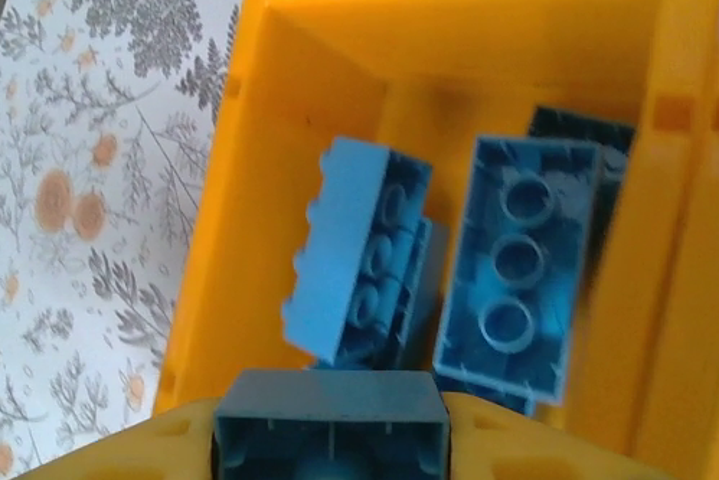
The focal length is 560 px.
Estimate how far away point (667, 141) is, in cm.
10.4
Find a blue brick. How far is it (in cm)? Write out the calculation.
Location: (332, 472)
Edge pixels: (213, 463), (447, 463)
Size in pixels = 447 - 213 = 234 px
True size ≈ 2.9 cm
Depth = focal length * true size / size in pixels = 560 * 2.9 / 234 = 6.9 cm
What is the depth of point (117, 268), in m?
0.307
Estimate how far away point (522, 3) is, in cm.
12.5
